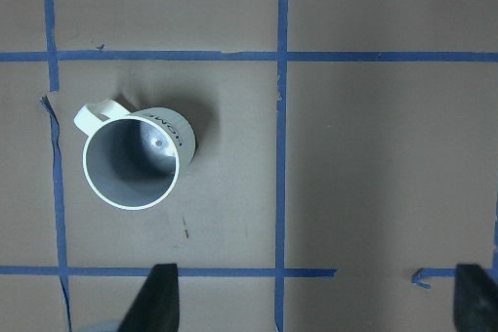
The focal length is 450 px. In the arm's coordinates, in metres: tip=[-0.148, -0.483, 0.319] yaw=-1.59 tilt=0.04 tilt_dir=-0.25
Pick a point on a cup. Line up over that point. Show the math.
Cup: at (137, 152)
Going straight down, the gripper lands at: (289, 143)
Error right in the image ~ -0.164 m
Error up in the image ~ -0.006 m
Image right, in the arm's axes = (cos(yaw), sin(yaw)) = (cos(-1.59), sin(-1.59)) = (-0.019, -1.000)
Image up, in the arm's axes = (-sin(yaw), cos(yaw)) = (1.000, -0.019)
Move = error right * image right + error up * image up = -0.164 * (-0.019, -1.000) + (-0.006) * (1.000, -0.019) = (-0.003, 0.164) m
Target = tip + move = (-0.148, -0.483) + (-0.003, 0.164) = (-0.151, -0.319) m
Distance to move = sqrt((-0.003)**2 + 0.164**2) = 0.164 m
Lined up before moving (within 0.02 m)? 0.164 >= 0.02, so no
